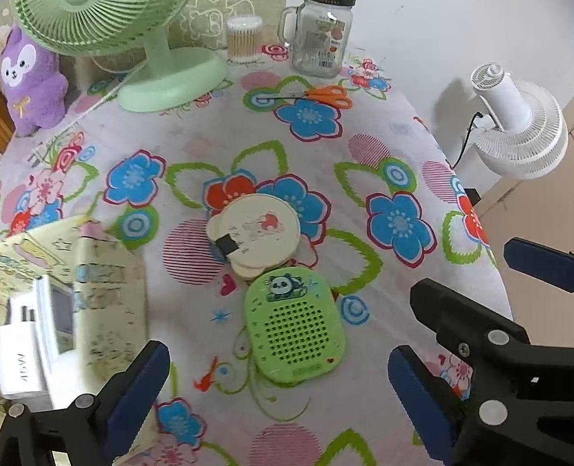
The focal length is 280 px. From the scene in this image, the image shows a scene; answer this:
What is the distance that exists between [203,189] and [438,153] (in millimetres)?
303

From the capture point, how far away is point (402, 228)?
26.4 centimetres

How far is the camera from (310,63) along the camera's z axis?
351 millimetres

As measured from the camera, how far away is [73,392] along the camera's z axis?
0.388ft

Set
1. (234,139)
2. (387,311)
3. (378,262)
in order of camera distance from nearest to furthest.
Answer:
1. (387,311)
2. (378,262)
3. (234,139)

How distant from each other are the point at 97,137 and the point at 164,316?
274 mm

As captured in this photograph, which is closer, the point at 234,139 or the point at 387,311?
the point at 387,311

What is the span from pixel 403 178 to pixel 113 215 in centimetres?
31.8

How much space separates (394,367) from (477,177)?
1301mm

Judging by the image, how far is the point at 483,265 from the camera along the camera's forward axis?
25.5cm

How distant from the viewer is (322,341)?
0.665 feet

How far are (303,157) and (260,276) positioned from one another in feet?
0.47

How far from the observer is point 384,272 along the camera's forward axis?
0.24m

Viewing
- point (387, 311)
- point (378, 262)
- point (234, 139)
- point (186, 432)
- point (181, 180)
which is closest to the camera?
point (186, 432)

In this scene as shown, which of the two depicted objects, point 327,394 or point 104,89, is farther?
point 104,89

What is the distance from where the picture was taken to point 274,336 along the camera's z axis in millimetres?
200

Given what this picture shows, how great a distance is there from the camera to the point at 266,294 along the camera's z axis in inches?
8.47

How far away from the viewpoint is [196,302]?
0.21 metres

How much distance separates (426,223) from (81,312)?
0.31m

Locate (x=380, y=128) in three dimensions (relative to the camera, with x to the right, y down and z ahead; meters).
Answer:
(0.123, -0.140, 0.332)

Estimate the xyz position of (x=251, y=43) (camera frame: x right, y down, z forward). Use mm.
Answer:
(-51, -303, 361)

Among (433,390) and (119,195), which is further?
(119,195)

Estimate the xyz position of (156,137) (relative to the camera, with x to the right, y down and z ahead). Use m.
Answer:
(-0.156, -0.121, 0.297)
